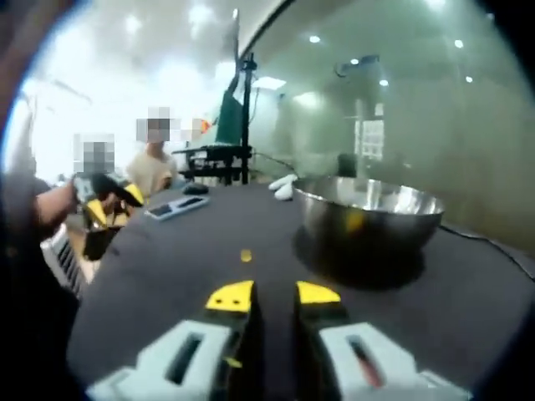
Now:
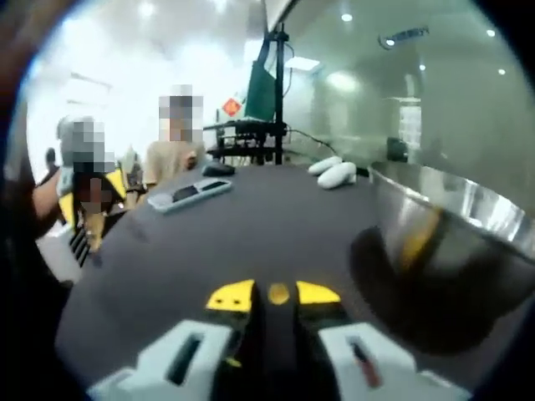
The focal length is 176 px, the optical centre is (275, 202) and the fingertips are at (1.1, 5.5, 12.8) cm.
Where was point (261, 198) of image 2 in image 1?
[232, 210]
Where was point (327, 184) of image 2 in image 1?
[281, 197]
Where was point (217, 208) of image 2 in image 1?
[198, 220]
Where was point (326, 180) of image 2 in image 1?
[280, 195]
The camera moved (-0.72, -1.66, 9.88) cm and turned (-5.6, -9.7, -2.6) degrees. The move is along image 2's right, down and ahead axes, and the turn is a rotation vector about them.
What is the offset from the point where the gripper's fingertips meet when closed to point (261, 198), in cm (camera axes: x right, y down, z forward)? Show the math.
In image 1: (232, 210)
Lens distortion: small
Without the rotation = (232, 210) rotated by (5.6, 9.7, 2.6) degrees = (263, 192)
Disparity in y = 192 - 198 = -6 px, too small to triangulate
Estimated depth ~ 30.2 cm
Right of the camera = (x - centre x) * depth / focal length = (261 - 275) * 30.2 / 176 = -2.4 cm
Down from the camera = (y - centre y) * depth / focal length = (198 - 202) * 30.2 / 176 = -0.7 cm
From the fingertips = (right, down, depth) - fingertips = (-2.4, -0.7, 30.2) - (1.1, 5.5, 12.8) = (-3.5, -6.2, 17.4) cm
Between the fingers? no
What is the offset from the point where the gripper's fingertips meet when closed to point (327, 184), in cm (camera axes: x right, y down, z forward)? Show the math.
In image 1: (281, 197)
Lens distortion: too large to triangulate
Estimated depth ~ 35.7 cm
Right of the camera ~ 10.9 cm
Down from the camera ~ -3.8 cm
From the fingertips = (right, down, depth) - fingertips = (10.9, -3.8, 35.7) - (1.1, 5.5, 12.8) = (9.8, -9.3, 22.9) cm
Between the fingers? no
